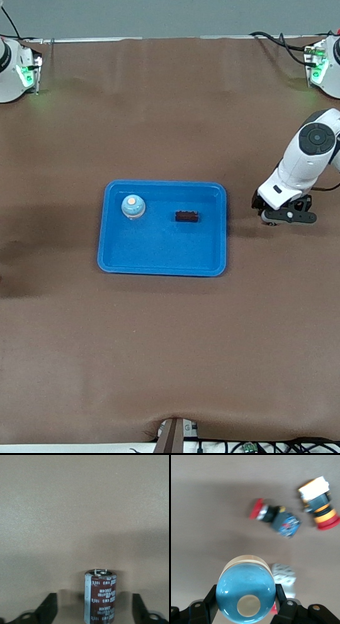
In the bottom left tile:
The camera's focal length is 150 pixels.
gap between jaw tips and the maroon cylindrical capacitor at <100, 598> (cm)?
4.0 cm.
